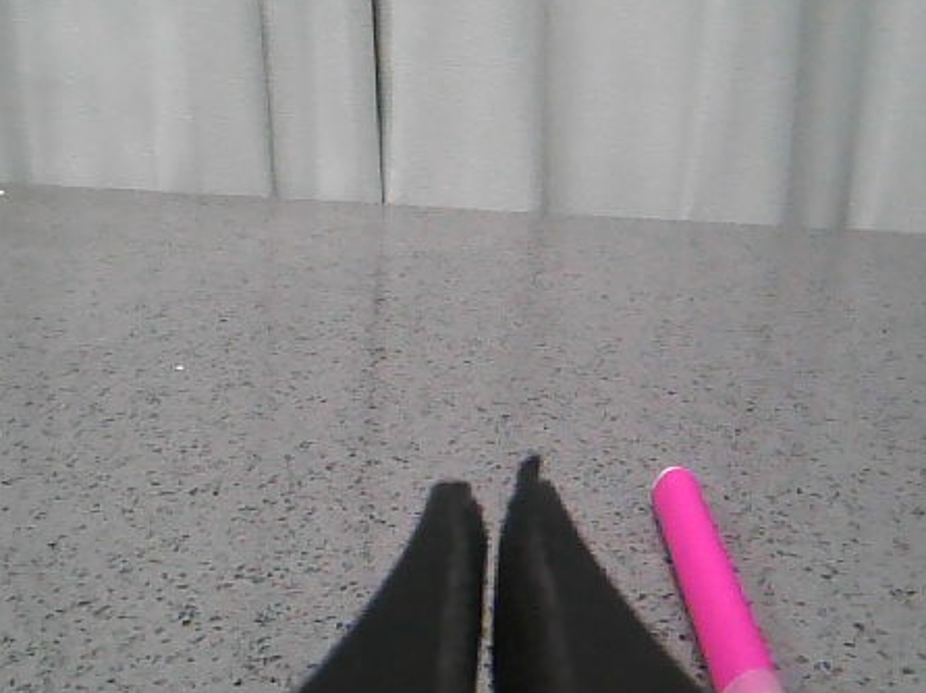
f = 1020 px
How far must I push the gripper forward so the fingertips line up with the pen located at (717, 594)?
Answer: 12.3 cm or so.
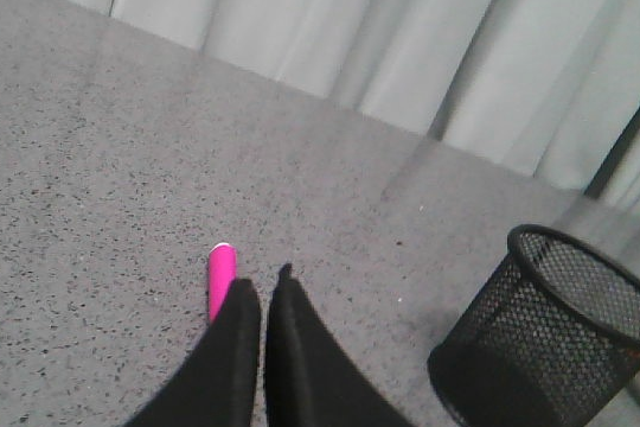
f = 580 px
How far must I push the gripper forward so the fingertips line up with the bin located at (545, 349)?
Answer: 13.4 cm or so.
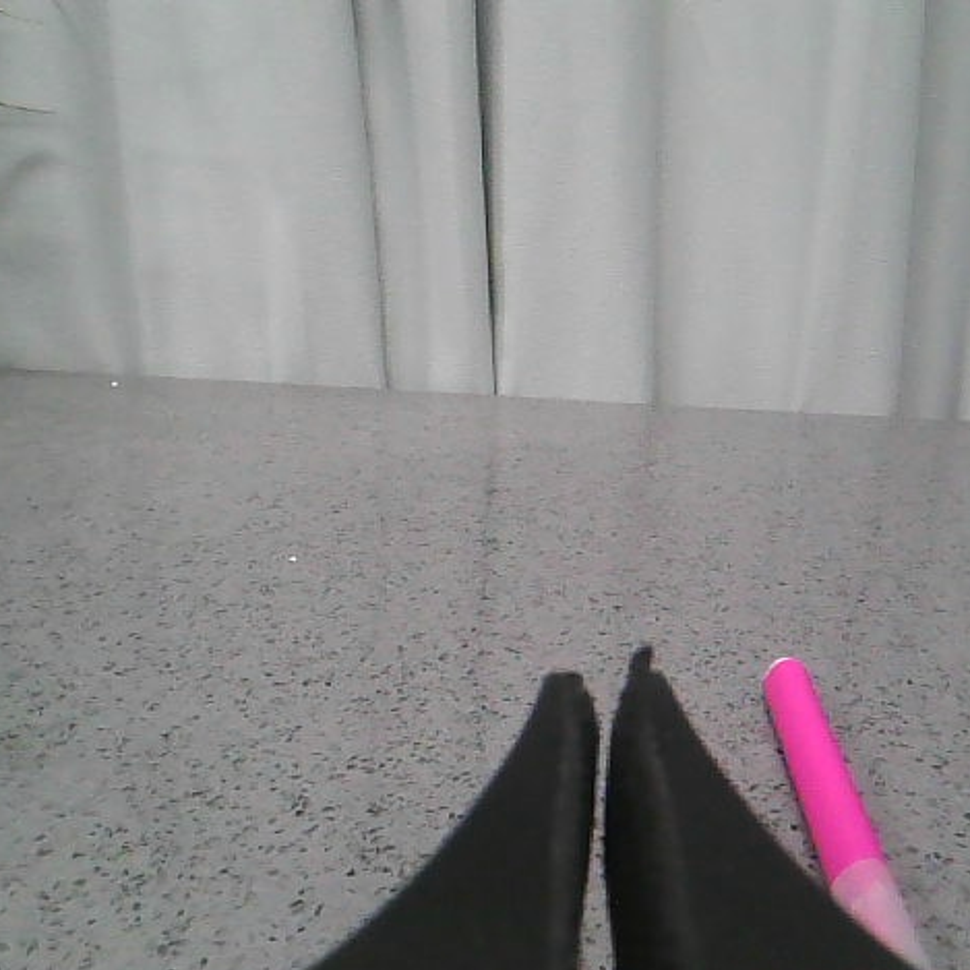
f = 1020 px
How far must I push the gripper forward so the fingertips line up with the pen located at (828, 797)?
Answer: 11.8 cm or so.
